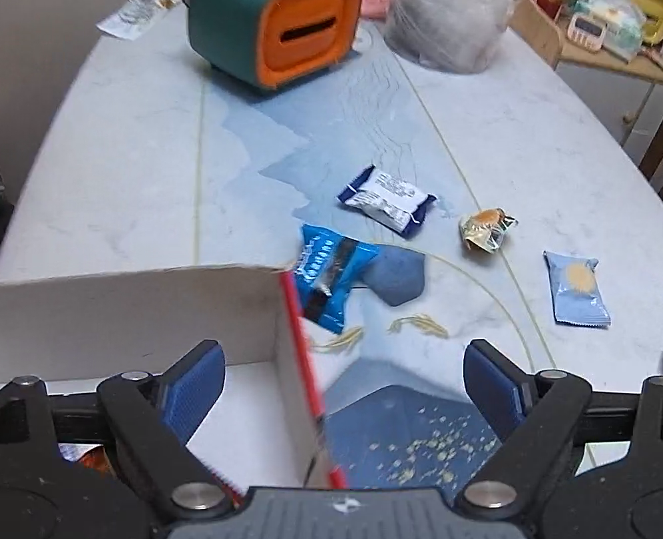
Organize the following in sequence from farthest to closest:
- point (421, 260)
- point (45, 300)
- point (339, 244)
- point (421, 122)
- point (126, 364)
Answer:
point (421, 122), point (421, 260), point (339, 244), point (126, 364), point (45, 300)

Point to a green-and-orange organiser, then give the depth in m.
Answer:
(277, 26), 0.513 m

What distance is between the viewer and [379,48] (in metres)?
0.727

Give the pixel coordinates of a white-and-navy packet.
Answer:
(387, 199)

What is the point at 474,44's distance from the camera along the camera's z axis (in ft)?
2.220

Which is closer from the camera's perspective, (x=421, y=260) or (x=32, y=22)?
(x=421, y=260)

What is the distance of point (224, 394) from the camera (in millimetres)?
341

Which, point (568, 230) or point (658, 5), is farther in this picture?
point (658, 5)

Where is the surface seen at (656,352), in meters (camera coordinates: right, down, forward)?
(0.320, 0.089, 0.413)

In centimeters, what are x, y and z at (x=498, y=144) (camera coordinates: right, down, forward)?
(21.3, -15.7, 59.6)

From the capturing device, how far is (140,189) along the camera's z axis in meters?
0.459

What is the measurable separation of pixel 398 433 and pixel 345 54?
50.8 centimetres

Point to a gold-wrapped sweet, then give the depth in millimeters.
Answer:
(486,228), 445 millimeters

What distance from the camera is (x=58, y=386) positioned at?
31.8 cm

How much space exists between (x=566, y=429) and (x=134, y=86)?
0.629m

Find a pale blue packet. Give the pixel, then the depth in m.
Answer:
[577, 295], 0.434 m

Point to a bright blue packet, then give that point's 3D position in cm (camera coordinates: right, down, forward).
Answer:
(330,271), at (-0.1, 0.2, 39.0)

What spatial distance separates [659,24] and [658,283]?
2.820 feet

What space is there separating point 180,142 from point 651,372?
21.22 inches

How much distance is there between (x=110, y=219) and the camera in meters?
0.429

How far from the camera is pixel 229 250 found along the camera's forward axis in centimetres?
42.8

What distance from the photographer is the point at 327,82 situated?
2.079 feet
